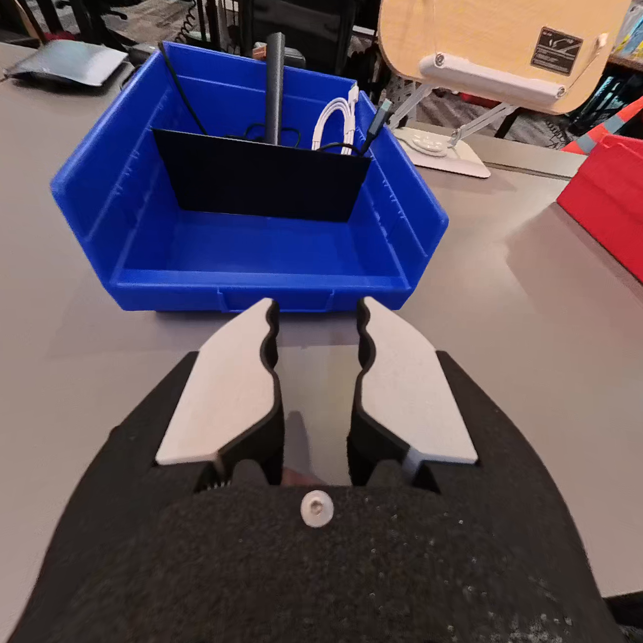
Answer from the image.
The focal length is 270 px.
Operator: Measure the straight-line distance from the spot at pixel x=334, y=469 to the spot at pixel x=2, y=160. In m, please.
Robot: 0.444
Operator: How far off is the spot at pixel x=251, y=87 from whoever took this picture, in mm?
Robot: 314
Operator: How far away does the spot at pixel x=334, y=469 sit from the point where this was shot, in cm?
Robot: 17.0
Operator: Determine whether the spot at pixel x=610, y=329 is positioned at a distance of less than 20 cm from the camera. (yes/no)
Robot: No
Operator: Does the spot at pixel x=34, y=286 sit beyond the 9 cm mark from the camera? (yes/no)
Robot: Yes
